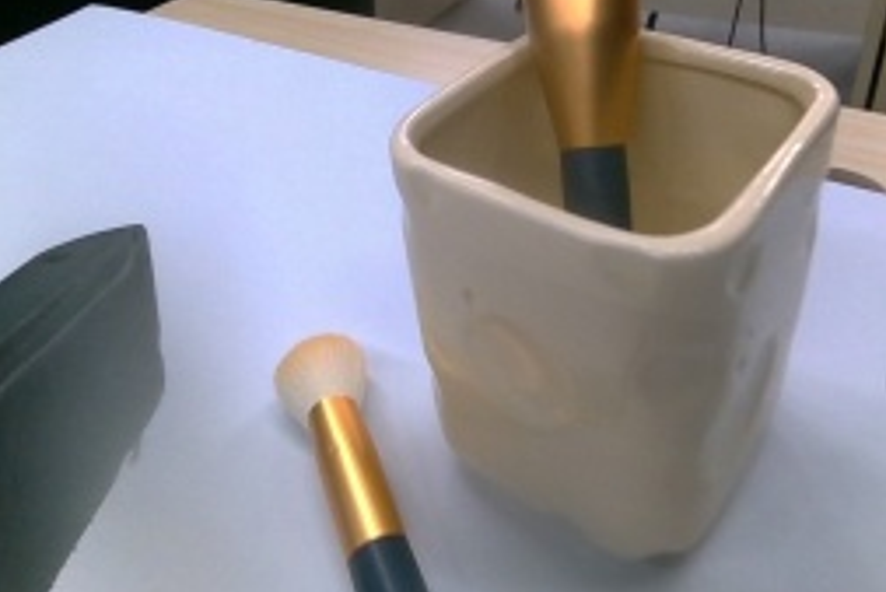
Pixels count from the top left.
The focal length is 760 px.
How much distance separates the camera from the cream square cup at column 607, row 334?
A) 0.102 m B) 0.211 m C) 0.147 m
C
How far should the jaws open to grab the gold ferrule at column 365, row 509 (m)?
0.016 m
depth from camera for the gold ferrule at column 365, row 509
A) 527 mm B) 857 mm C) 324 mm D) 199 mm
D
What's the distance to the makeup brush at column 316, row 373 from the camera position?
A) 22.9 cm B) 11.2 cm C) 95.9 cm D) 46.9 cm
A
